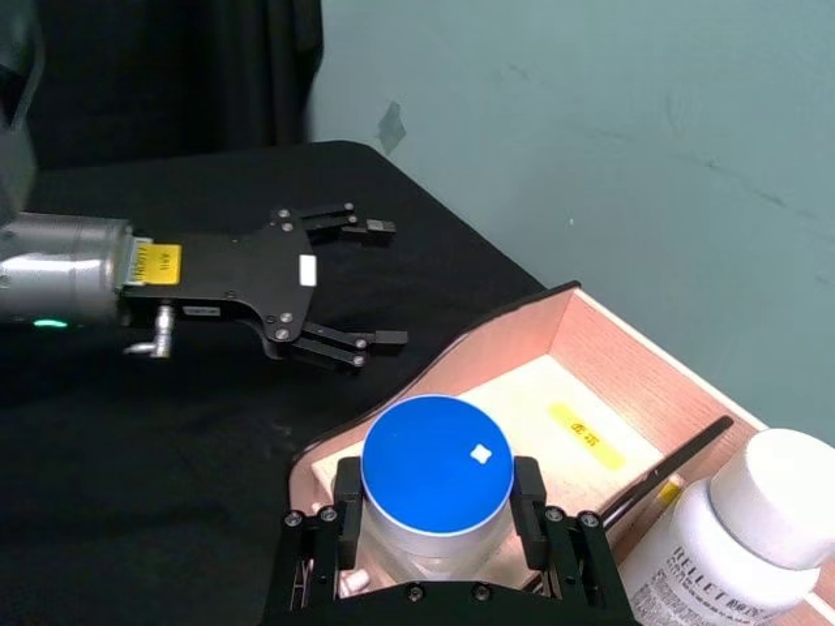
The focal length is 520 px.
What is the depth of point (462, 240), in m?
0.606
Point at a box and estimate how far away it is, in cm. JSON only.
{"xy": [587, 398], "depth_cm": 31.4}
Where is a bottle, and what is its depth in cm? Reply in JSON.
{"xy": [737, 551], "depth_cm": 15.9}
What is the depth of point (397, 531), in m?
0.145
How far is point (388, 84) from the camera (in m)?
0.712
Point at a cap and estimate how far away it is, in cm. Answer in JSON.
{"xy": [773, 498], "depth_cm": 14.7}
